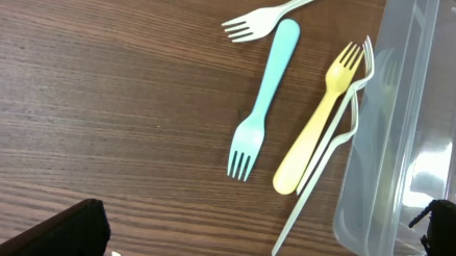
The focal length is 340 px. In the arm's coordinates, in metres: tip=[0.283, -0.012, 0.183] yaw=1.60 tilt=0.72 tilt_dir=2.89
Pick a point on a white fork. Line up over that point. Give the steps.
White fork: pixel (253, 24)
Where the gripper would land: (209, 189)
Error right in the image ≈ 0.033 m
Error up in the image ≈ 0.151 m
Image right, in the arm's axes = (cos(yaw), sin(yaw)) = (cos(1.60), sin(1.60)) = (-0.029, 1.000)
Image up, in the arm's axes = (-sin(yaw), cos(yaw)) = (-1.000, -0.029)
Move = error right × image right + error up × image up = 0.033 × (-0.029, 1.000) + 0.151 × (-1.000, -0.029) = (-0.152, 0.029) m
Goal = tip + move = (0.283, -0.012) + (-0.152, 0.029) = (0.131, 0.017) m
Distance to move = √((-0.152)² + 0.029²) = 0.155 m
Lined up already (within 0.02 m)? 0.155 ≥ 0.02, so no
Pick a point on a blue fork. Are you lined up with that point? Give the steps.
Blue fork: pixel (249, 135)
Where the gripper would land: (209, 189)
Error right in the image ≈ 0.032 m
Error up in the image ≈ 0.045 m
Image right, in the arm's axes = (cos(yaw), sin(yaw)) = (cos(1.60), sin(1.60)) = (-0.029, 1.000)
Image up, in the arm's axes = (-sin(yaw), cos(yaw)) = (-1.000, -0.029)
Move = error right × image right + error up × image up = 0.032 × (-0.029, 1.000) + 0.045 × (-1.000, -0.029) = (-0.046, 0.031) m
Goal = tip + move = (0.283, -0.012) + (-0.046, 0.031) = (0.237, 0.019) m
Distance to move = √((-0.046)² + 0.031²) = 0.055 m
Lined up (within 0.02 m)? 0.055 ≥ 0.02, so no
